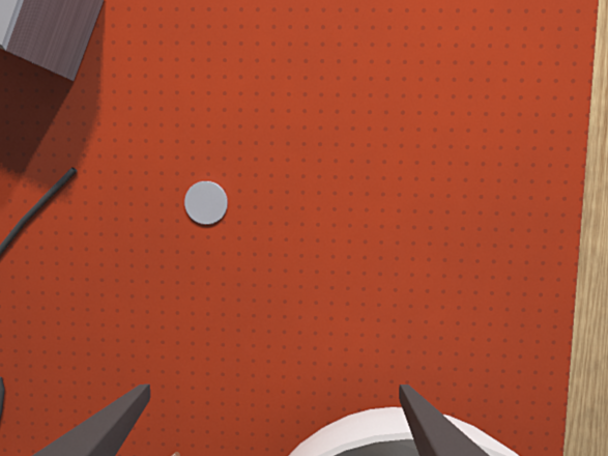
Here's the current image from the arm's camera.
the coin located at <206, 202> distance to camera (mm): 239
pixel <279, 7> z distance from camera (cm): 22.9
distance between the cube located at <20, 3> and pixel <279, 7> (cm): 12.7
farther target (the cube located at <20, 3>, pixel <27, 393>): pixel <27, 393>
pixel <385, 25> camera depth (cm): 22.6
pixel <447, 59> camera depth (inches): 8.9
